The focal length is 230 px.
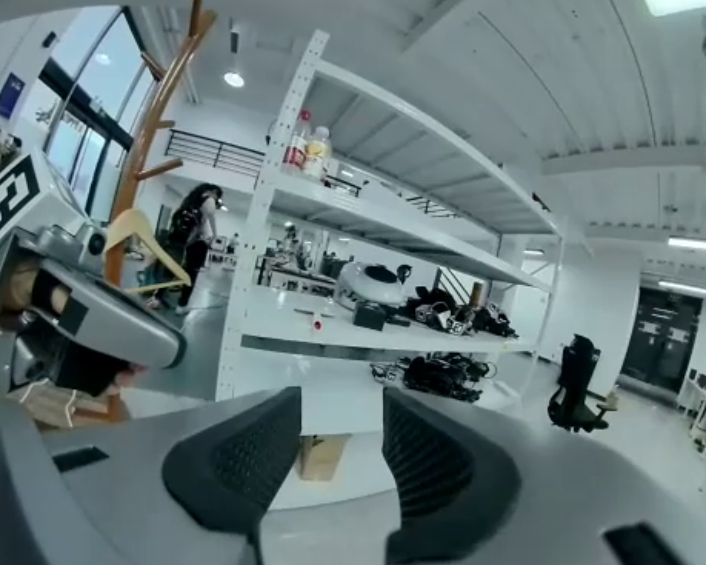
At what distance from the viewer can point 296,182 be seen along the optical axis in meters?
0.597

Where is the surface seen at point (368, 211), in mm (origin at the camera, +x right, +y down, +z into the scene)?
(50, -224, 713)

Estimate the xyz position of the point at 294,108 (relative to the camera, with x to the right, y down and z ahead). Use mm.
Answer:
(-162, -488, 543)

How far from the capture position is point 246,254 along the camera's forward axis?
1.836ft

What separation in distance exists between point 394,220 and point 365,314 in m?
0.351

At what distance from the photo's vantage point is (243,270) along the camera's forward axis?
1.846 ft

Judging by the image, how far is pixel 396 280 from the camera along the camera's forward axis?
44.33 inches

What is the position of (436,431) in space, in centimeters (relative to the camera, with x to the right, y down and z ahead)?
(3.0, 5.3, 7.3)

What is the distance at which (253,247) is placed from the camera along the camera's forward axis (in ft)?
1.850

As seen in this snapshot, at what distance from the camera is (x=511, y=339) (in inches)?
51.51

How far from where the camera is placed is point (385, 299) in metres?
1.075

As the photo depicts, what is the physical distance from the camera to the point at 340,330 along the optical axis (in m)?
0.751

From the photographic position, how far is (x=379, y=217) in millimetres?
739
